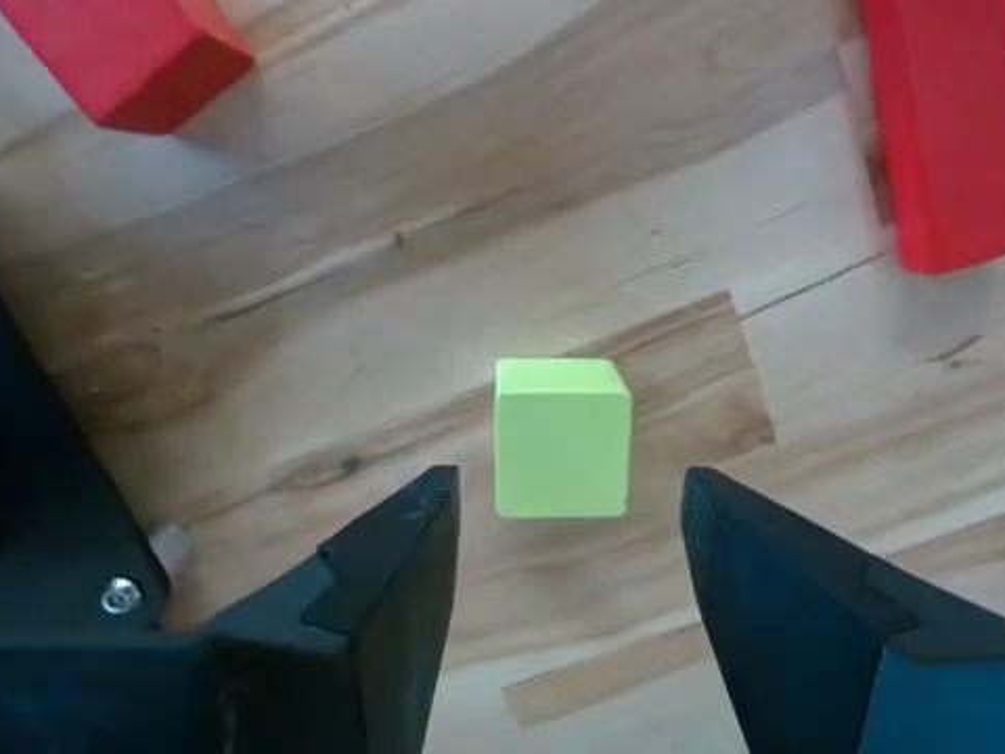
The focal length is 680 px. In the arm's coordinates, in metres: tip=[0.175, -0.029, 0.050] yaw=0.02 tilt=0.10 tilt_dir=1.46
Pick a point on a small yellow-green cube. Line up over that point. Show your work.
Small yellow-green cube: pixel (562, 436)
Spot straight below the gripper: (571, 447)
Offset right in the image ≈ -0.002 m
Offset up in the image ≈ 0.002 m
Image right, in the arm's axes = (cos(yaw), sin(yaw)) = (cos(0.02), sin(0.02)) = (1.000, 0.020)
Image up, in the arm's axes = (-sin(yaw), cos(yaw)) = (-0.020, 1.000)
Move = offset right × image right + offset up × image up = -0.002 × (1.000, 0.020) + 0.002 × (-0.020, 1.000) = (-0.002, 0.002) m
Target = tip + move = (0.175, -0.029) + (-0.002, 0.002) = (0.173, -0.027) m
Length of the move = √((-0.002)² + 0.002²) = 0.003 m
Lined up already (within 0.02 m)? 0.003 < 0.02, so yes
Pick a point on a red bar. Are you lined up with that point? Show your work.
Red bar: pixel (947, 130)
Spot straight below the gripper: (571, 447)
Offset right in the image ≈ 0.083 m
Offset up in the image ≈ 0.062 m
Image right, in the arm's axes = (cos(yaw), sin(yaw)) = (cos(0.02), sin(0.02)) = (1.000, 0.020)
Image up, in the arm's axes = (-sin(yaw), cos(yaw)) = (-0.020, 1.000)
Move = offset right × image right + offset up × image up = 0.083 × (1.000, 0.020) + 0.062 × (-0.020, 1.000) = (0.082, 0.064) m
Target = tip + move = (0.175, -0.029) + (0.082, 0.064) = (0.257, 0.035) m
Length of the move = √(0.082² + 0.064²) = 0.104 m
Lined up (within 0.02 m)? 0.104 ≥ 0.02, so no
